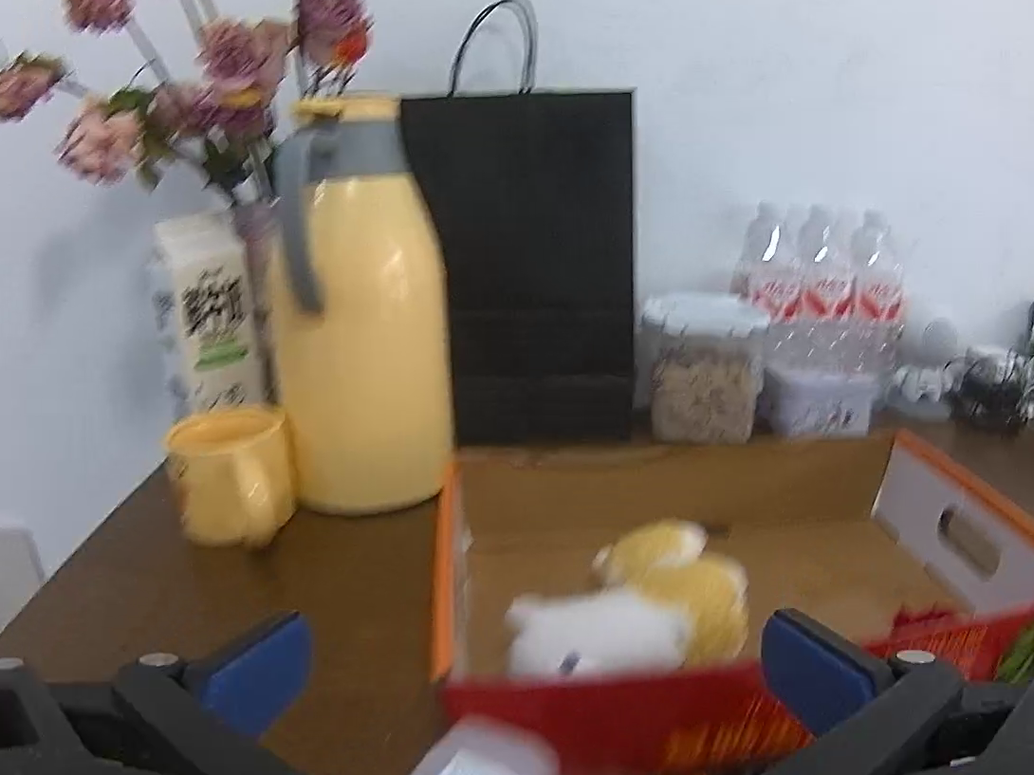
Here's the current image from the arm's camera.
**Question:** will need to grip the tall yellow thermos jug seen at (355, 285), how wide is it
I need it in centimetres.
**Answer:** About 13.4 cm, judging by the image.

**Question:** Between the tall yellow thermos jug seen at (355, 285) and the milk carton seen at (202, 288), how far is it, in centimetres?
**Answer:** Somewhere around 17.5 cm.

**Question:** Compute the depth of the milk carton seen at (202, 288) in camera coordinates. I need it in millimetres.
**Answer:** 552 mm from the camera.

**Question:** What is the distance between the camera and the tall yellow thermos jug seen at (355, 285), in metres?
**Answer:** 0.483 m, roughly.

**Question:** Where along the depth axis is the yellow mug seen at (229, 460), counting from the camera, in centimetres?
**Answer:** The depth is 46.0 cm.

